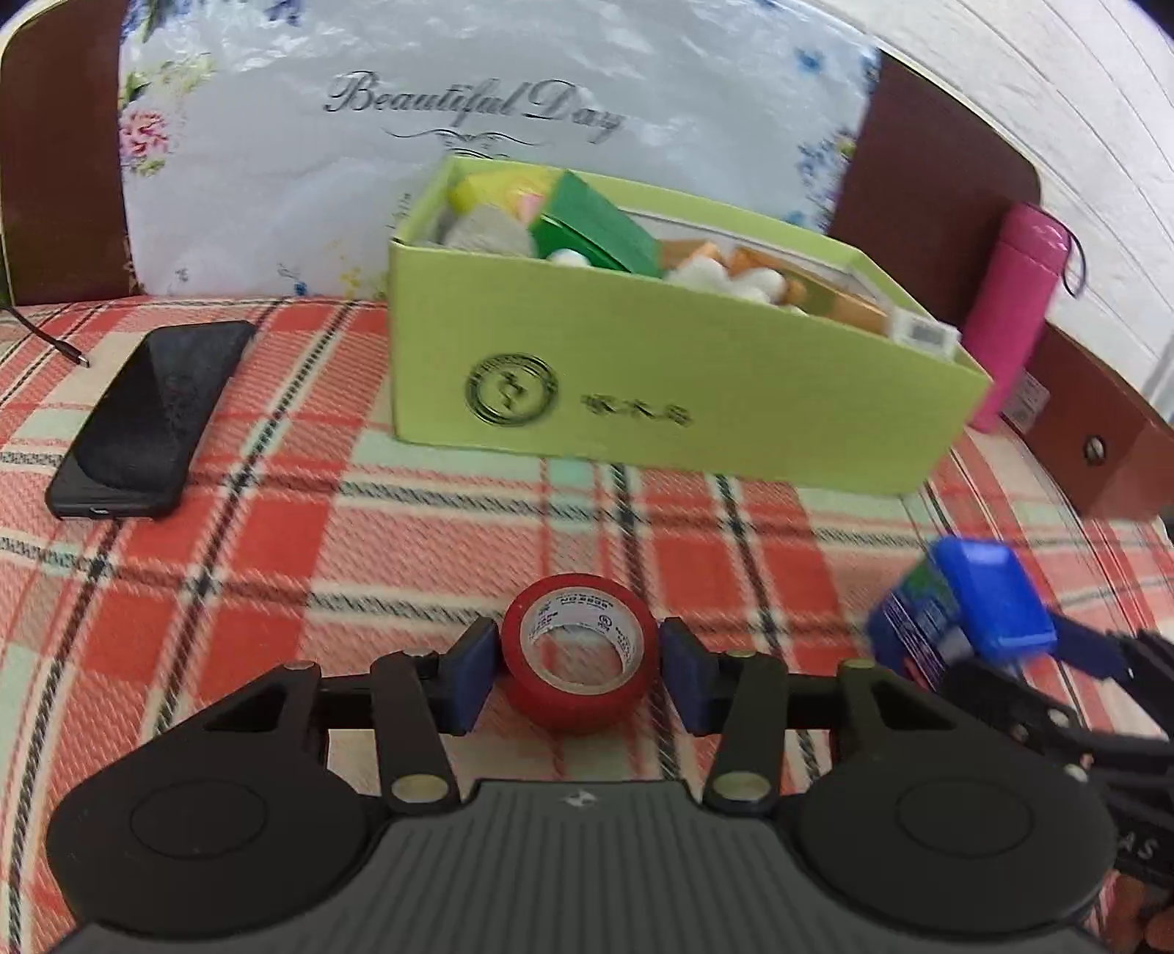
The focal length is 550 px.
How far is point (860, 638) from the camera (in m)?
0.200
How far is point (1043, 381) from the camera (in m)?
0.360
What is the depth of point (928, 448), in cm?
24.5
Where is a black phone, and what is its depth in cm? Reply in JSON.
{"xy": [128, 459], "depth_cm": 17.1}
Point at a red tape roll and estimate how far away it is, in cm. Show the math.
Position in the image: (585, 601)
Edges: (575, 574), (583, 732)
Apparent size = √((583 − 575)² + (732 − 574)²) = 158 px
Physical size ≈ 4.6 cm
Distance = focal length × physical size ÷ apparent size = 550 × 4.6 ÷ 158 = 16.0 cm
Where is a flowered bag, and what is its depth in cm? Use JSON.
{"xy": [279, 133], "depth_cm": 23.6}
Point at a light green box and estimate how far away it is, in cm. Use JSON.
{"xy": [527, 356], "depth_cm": 19.4}
